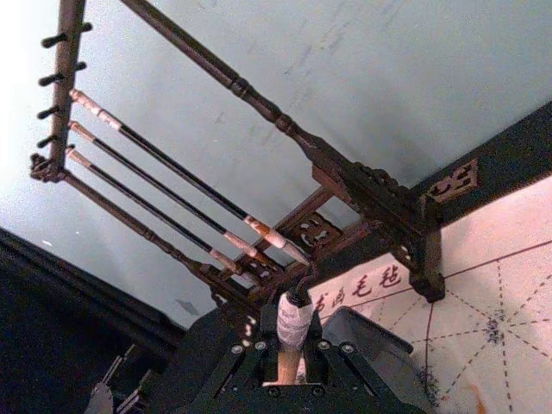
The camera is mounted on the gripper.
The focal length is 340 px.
Query: How far is the point at (x=75, y=327) from me, looking through this camera in m?
Result: The range from the camera to the point at (x=75, y=327) is 0.909 metres.
Query: Not the pixel distance, the real one: how far is the point at (x=419, y=342) from the point at (x=71, y=367) in m?
Result: The direct distance between the point at (x=419, y=342) and the point at (x=71, y=367) works out to 0.943 metres.
Query: what depth is the point at (x=116, y=73) at
(Unit: m)
Result: The point at (x=116, y=73) is at a depth of 0.420 metres.
Query: From where the camera stands, is the point at (x=419, y=342) or the point at (x=297, y=195) closer?
Result: Between the point at (x=297, y=195) and the point at (x=419, y=342), the nearer to the camera turns out to be the point at (x=419, y=342).
